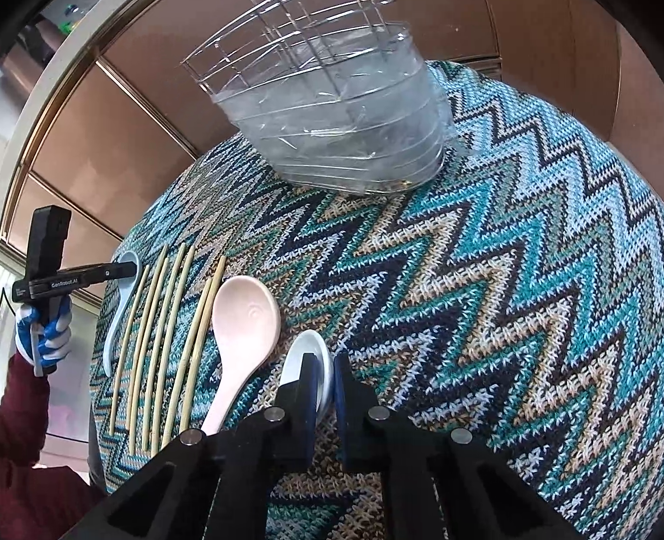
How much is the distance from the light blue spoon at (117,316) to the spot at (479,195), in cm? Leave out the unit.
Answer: 37.4
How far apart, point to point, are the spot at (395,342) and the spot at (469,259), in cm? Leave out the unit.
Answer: 5.8
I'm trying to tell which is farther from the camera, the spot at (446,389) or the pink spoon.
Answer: pink spoon
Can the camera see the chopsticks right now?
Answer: yep
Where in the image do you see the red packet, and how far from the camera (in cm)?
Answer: no red packet visible
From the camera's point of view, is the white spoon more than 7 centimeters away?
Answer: yep
